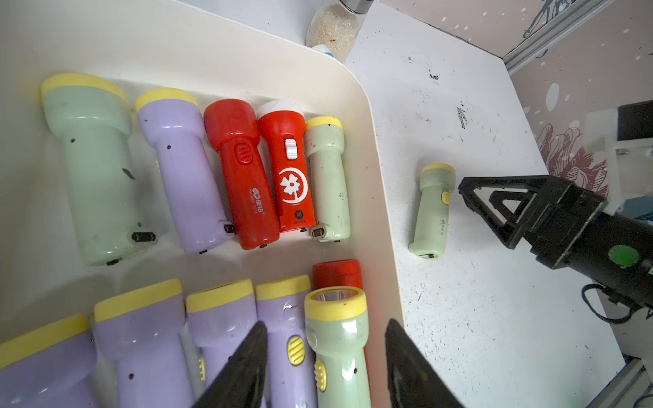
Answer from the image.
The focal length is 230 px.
Q1. how long is the thing, the pale green flashlight seen at x=438, y=173
Measure in cm. Reply in plain English.
A1. Around 12.3 cm, longest side.

Q2. From the camera, how far is the pale green flashlight seen at x=438, y=173? Measure in cm. Reply in plain English.
A2. I'd say 30.8 cm.

